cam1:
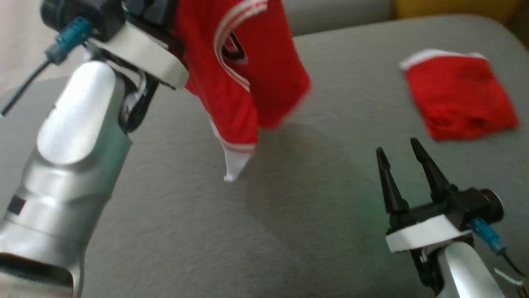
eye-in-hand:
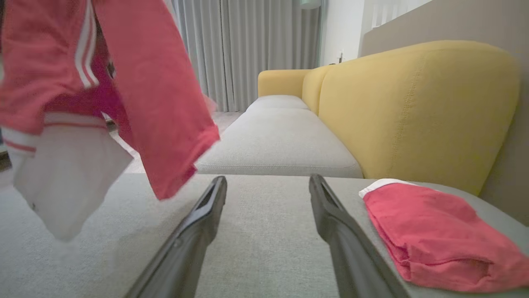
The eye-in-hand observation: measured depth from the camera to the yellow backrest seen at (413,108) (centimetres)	49
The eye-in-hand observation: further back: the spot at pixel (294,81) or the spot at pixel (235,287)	spot at pixel (294,81)
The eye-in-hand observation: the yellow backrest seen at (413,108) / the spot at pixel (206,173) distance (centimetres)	59
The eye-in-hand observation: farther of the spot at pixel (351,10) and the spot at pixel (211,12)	spot at pixel (211,12)
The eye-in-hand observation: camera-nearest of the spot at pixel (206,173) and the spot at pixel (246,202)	spot at pixel (246,202)
